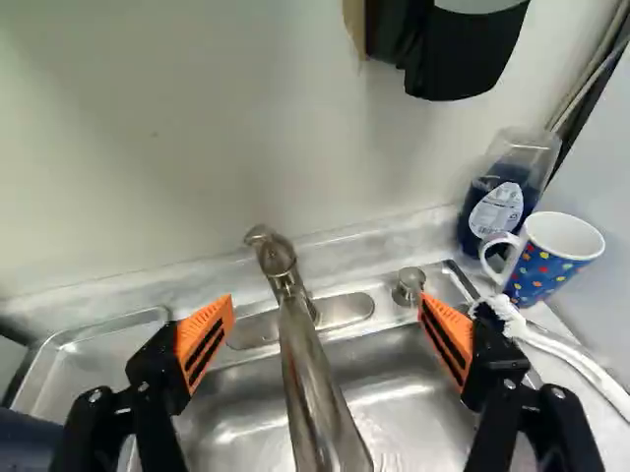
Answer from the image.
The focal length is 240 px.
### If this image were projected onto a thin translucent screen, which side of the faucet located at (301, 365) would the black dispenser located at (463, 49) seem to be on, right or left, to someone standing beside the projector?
right

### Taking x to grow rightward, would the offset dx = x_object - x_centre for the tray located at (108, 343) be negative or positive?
negative

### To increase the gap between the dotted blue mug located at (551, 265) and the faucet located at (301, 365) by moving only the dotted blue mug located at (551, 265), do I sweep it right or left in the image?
right

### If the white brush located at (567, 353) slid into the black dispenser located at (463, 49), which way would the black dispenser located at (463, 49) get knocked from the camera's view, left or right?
left

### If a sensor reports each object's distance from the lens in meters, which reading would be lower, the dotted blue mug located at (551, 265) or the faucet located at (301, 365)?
the faucet

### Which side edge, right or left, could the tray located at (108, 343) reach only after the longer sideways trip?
right

